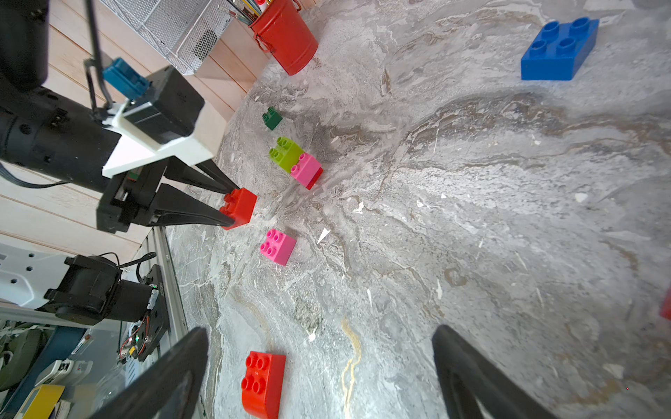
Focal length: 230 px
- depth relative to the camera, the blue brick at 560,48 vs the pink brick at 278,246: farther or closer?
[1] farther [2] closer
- [2]
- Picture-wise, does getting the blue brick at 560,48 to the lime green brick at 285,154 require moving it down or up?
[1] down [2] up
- [1]
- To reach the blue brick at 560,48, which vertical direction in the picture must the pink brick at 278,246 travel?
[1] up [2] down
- [1]
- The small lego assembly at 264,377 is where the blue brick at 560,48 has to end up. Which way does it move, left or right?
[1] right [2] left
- [2]
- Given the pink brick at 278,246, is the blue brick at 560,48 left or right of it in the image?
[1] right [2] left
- [1]
